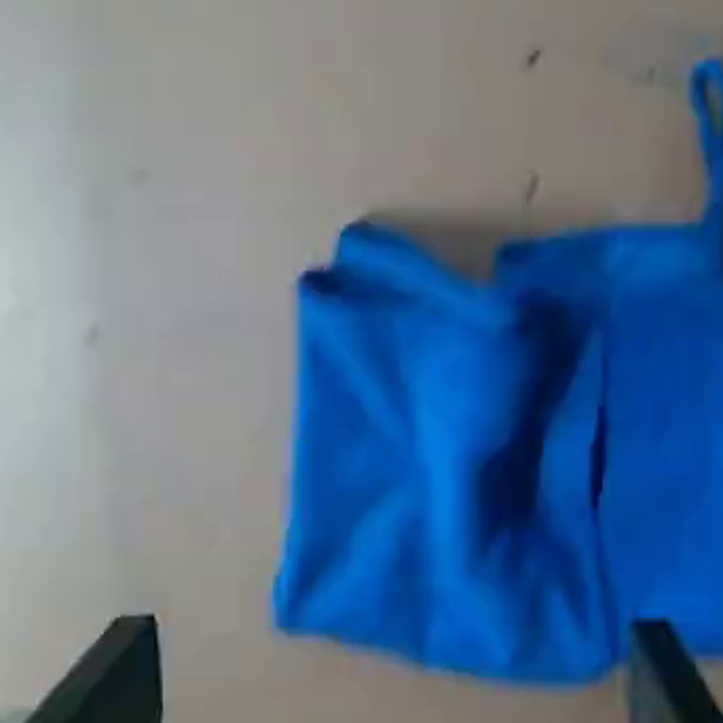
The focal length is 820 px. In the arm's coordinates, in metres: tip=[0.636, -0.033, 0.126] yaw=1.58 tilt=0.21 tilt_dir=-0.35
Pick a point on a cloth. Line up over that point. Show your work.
Cloth: at (518, 455)
Where the gripper would land: (438, 436)
Gap right in the image ≈ 0.024 m
Gap up in the image ≈ -0.009 m
Image right, in the arm's axes = (cos(yaw), sin(yaw)) = (cos(1.58), sin(1.58)) = (-0.009, 1.000)
Image up, in the arm's axes = (-sin(yaw), cos(yaw)) = (-1.000, -0.009)
Move = gap right × image right + gap up × image up = 0.024 × (-0.009, 1.000) + (-0.009) × (-1.000, -0.009) = (0.009, 0.024) m
Goal = tip + move = (0.636, -0.033) + (0.009, 0.024) = (0.645, -0.009) m
Length of the move = √(0.009² + 0.024²) = 0.026 m
Lined up to begin with (within 0.02 m)? 0.026 ≥ 0.02, so no
